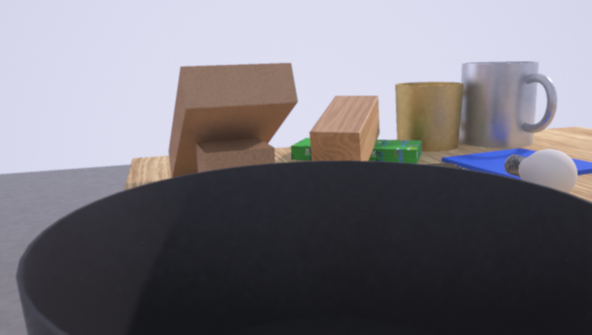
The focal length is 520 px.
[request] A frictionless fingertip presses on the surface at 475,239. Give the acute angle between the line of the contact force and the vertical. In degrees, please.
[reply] 84
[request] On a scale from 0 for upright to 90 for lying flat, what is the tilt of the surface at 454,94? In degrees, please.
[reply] 3
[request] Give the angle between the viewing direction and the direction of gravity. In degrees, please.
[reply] 78
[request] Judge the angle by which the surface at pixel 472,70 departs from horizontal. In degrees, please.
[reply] 90
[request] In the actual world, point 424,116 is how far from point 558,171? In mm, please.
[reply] 218
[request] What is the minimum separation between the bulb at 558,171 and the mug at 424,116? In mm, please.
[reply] 157
